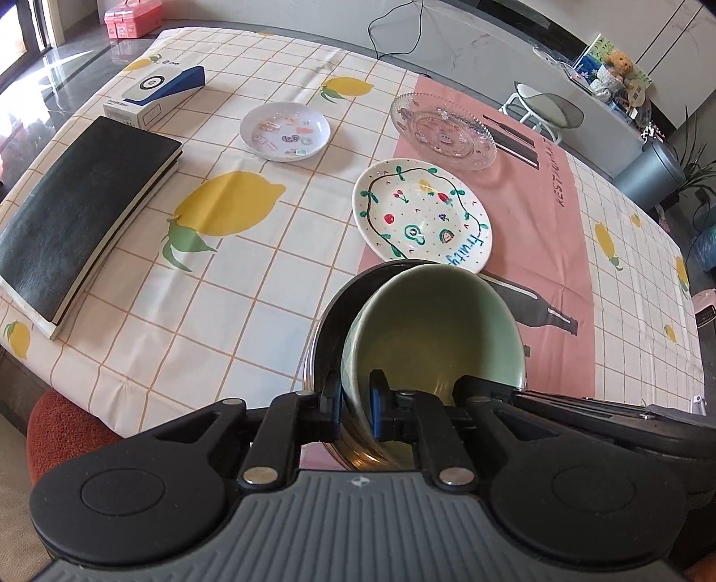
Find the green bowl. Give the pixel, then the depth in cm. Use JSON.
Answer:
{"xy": [434, 331], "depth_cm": 17.3}

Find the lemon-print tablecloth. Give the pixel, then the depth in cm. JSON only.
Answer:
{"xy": [278, 278], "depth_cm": 26.1}

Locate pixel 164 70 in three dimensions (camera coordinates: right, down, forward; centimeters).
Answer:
(-24.5, -28.9, 29.3)

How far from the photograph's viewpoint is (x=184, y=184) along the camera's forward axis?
273mm

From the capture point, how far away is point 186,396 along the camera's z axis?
207 millimetres

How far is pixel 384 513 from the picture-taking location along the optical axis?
0.05 m

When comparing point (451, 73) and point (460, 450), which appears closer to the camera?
point (460, 450)

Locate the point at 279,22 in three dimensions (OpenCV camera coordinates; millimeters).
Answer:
(-359, -1254, 1093)

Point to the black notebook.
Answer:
(76,206)

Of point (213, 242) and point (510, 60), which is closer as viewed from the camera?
point (213, 242)

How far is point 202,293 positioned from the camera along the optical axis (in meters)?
0.24

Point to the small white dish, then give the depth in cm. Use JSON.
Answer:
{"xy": [287, 130], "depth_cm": 32.2}

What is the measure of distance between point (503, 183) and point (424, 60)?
1.19 m

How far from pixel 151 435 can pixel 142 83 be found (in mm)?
418

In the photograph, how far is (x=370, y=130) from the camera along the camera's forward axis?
35.5 cm

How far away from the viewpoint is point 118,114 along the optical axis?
0.26 m

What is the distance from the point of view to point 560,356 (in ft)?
0.98

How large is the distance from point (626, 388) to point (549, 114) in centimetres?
114.0

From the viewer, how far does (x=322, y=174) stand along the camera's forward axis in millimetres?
311

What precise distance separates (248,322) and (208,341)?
34 mm

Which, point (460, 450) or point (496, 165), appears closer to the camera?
point (460, 450)
